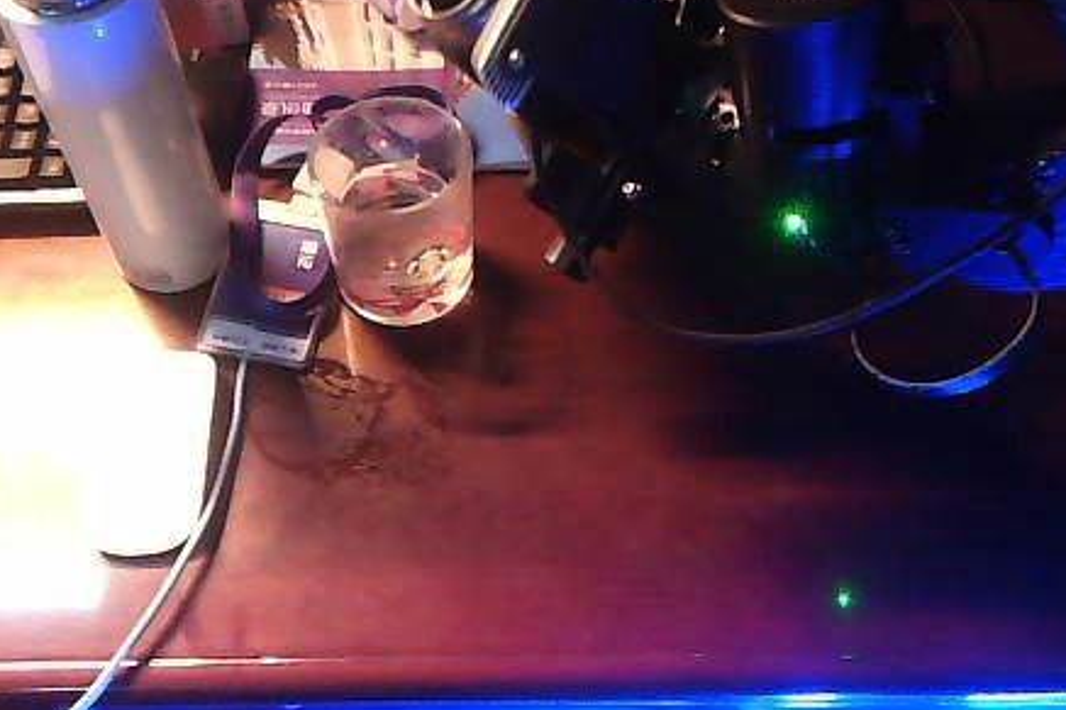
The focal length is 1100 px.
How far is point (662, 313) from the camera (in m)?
0.582
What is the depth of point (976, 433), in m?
0.539
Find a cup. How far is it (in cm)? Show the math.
Position in the image: (393, 154)
Endpoints: (390, 96), (390, 323)
Apparent size = 323 - 96 = 227 px
Actual size: about 11.3 cm
Distance from the camera = focal length * actual size / apparent size = 1100 * 11.3 / 227 = 54.8 cm
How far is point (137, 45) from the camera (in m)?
0.474
